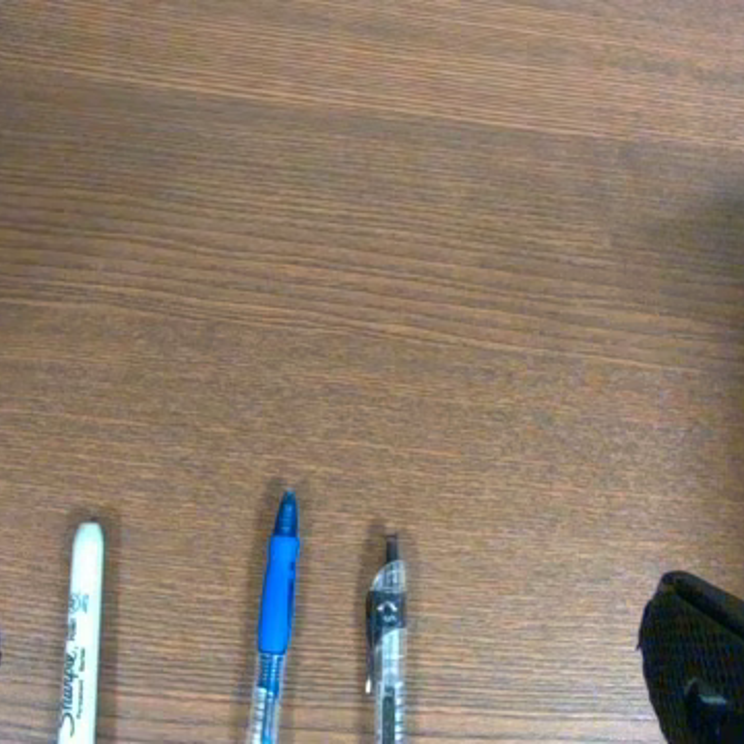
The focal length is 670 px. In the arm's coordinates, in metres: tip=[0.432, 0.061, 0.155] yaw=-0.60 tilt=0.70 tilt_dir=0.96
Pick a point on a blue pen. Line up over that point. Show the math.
Blue pen: pixel (284, 544)
Going straight down, the gripper lands at: (318, 569)
Error right in the image: about -0.013 m
Error up in the image: about 0.009 m
Image right, in the arm's axes = (cos(yaw), sin(yaw)) = (cos(-0.60), sin(-0.60)) = (0.825, -0.565)
Image up, in the arm's axes = (-sin(yaw), cos(yaw)) = (0.565, 0.825)
Move = error right * image right + error up * image up = -0.013 * (0.825, -0.565) + 0.009 * (0.565, 0.825) = (-0.006, 0.015) m
New position = tip + move = (0.432, 0.061) + (-0.006, 0.015) = (0.426, 0.076) m
Length of the move = sqrt((-0.006)^2 + 0.015^2) = 0.016 m
Lined up to begin with (within 0.02 m)? 0.016 < 0.02, so yes
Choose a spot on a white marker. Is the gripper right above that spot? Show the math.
White marker: pixel (87, 548)
Going straight down, the gripper lands at: (318, 569)
Error right in the image: about -0.085 m
Error up in the image: about 0.006 m
Image right, in the arm's axes = (cos(yaw), sin(yaw)) = (cos(-0.60), sin(-0.60)) = (0.825, -0.565)
Image up, in the arm's axes = (-sin(yaw), cos(yaw)) = (0.565, 0.825)
Move = error right * image right + error up * image up = -0.085 * (0.825, -0.565) + 0.006 * (0.565, 0.825) = (-0.067, 0.053) m
New position = tip + move = (0.432, 0.061) + (-0.067, 0.053) = (0.365, 0.114) m
Length of the move = sqrt((-0.067)^2 + 0.053^2) = 0.085 m
Lined up (within 0.02 m)? 0.085 >= 0.02, so no
